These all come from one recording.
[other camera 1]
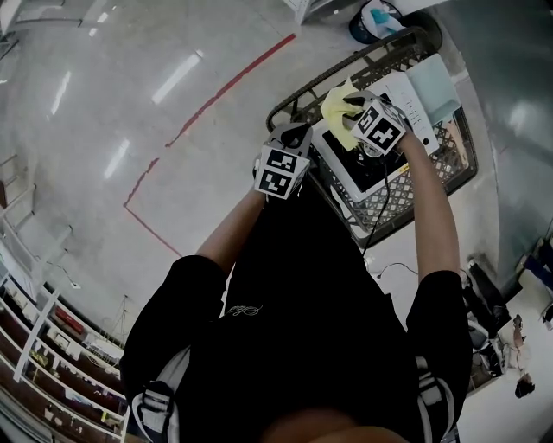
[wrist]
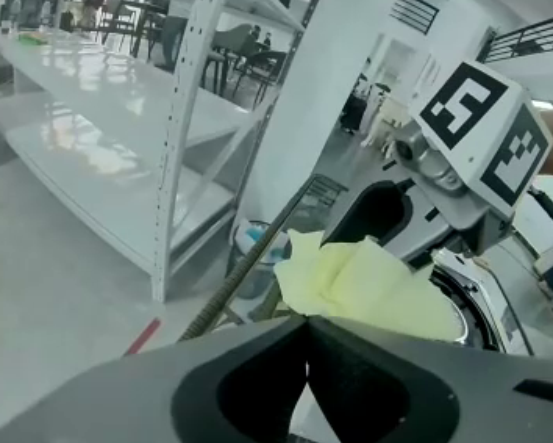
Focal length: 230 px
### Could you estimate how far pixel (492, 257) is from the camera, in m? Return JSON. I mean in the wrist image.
{"result_m": 1.92}

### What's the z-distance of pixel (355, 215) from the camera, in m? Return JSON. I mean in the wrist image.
{"result_m": 0.20}

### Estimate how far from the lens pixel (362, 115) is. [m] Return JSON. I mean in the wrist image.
{"result_m": 3.21}

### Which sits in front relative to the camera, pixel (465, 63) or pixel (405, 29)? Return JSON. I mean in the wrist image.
{"result": "pixel (465, 63)"}

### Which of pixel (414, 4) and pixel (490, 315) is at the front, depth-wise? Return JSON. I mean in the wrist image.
{"result": "pixel (490, 315)"}

